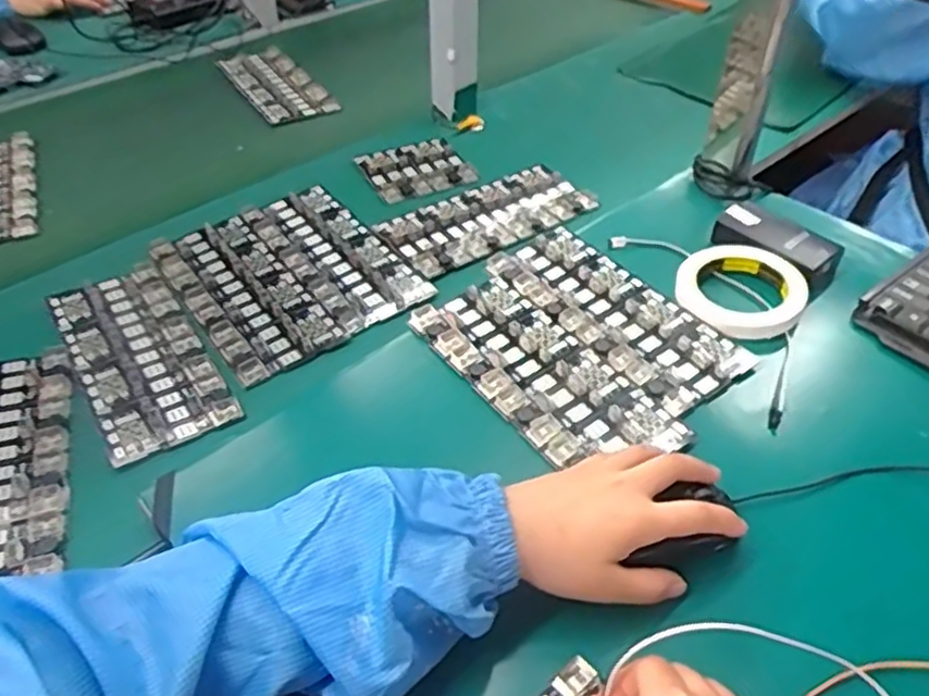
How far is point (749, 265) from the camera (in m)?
0.646
